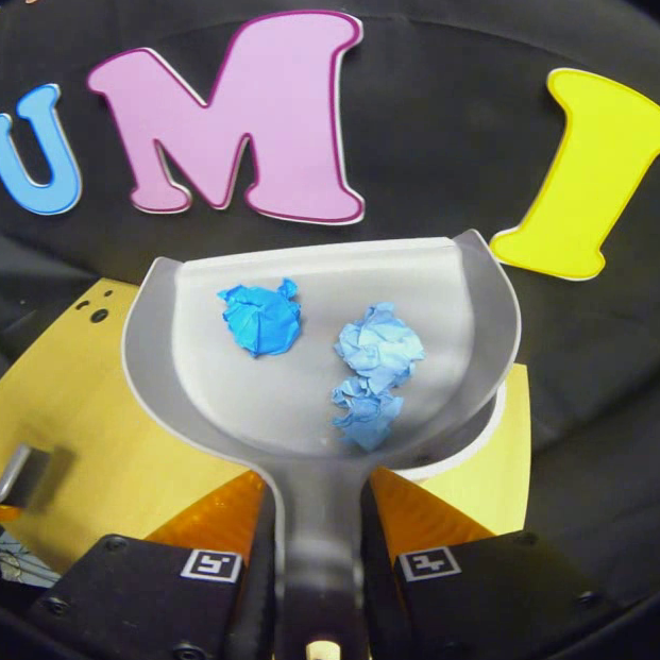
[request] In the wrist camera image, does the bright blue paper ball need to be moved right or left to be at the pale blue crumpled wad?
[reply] right
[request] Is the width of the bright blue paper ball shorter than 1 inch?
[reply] no
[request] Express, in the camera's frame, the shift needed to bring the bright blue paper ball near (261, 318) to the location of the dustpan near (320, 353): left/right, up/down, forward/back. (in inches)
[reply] right: 1.2 inches, down: 0.8 inches, back: 0.2 inches
